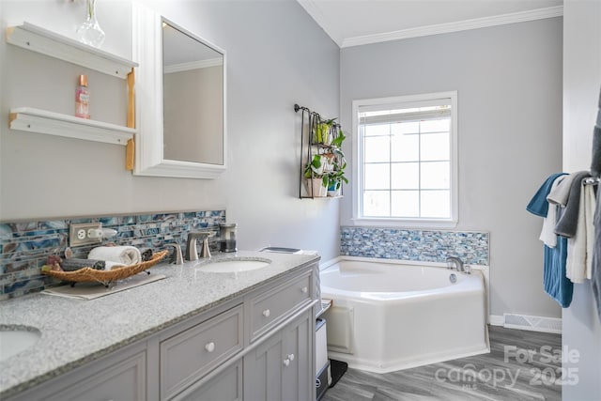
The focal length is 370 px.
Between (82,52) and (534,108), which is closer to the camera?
(82,52)

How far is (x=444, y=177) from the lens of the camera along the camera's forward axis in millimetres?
3660

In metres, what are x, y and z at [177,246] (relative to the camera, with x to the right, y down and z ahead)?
(-0.53, 0.20, 1.60)

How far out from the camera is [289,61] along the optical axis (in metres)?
2.84

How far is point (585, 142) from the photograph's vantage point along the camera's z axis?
64.1 inches

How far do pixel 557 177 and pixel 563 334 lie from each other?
837 millimetres

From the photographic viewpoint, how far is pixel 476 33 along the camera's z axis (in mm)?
3475

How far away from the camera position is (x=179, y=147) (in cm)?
161

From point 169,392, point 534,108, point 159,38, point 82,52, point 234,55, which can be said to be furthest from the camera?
point 534,108

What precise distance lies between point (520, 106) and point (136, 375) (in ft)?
11.9

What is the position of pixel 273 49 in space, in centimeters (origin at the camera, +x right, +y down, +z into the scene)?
(-19, -106, 260)

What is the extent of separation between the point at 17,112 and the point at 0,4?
0.31 m

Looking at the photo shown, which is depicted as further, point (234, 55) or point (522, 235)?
point (522, 235)

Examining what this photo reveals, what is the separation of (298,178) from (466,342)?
1764 mm

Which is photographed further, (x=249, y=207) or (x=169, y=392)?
(x=249, y=207)

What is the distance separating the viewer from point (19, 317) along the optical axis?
899 millimetres

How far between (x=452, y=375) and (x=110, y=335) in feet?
7.68

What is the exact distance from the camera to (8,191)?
1070 mm

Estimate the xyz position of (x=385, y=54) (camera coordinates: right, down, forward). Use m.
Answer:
(0.87, -1.49, 3.80)

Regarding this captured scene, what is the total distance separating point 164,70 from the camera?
1535 mm

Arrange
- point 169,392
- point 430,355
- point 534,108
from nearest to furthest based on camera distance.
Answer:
point 169,392, point 430,355, point 534,108

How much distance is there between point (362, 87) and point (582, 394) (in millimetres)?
3099

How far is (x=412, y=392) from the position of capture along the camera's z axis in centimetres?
226
